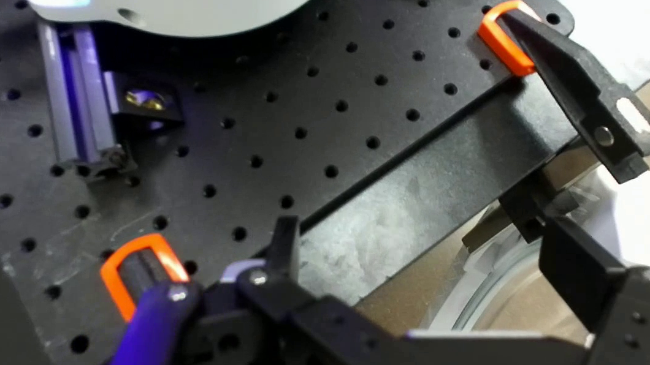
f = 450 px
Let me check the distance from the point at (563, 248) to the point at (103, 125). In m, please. 0.182 m
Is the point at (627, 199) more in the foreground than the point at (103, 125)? no
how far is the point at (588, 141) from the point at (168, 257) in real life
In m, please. 0.196 m
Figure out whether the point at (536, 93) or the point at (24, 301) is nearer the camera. the point at (24, 301)
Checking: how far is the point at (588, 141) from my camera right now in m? 0.210 m
